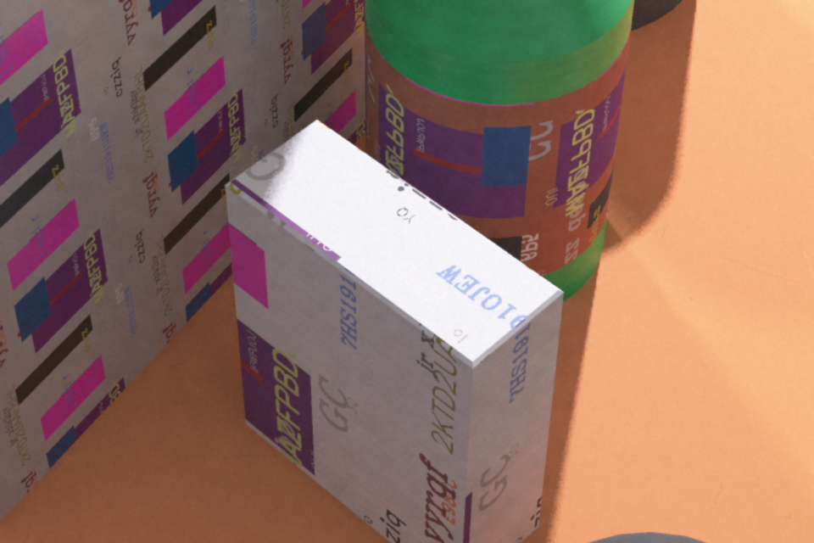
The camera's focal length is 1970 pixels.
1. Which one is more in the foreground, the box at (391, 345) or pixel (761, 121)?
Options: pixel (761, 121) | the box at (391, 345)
the box at (391, 345)
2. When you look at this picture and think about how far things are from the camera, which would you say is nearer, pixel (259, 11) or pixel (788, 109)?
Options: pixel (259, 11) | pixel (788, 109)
pixel (259, 11)
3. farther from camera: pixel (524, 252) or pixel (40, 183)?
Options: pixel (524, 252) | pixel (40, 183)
pixel (524, 252)
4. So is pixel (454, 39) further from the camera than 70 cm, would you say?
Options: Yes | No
No
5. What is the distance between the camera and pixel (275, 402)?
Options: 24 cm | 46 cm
46 cm
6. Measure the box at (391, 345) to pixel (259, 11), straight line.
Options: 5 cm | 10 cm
10 cm
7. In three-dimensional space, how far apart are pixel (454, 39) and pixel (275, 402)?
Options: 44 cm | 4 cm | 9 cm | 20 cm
9 cm
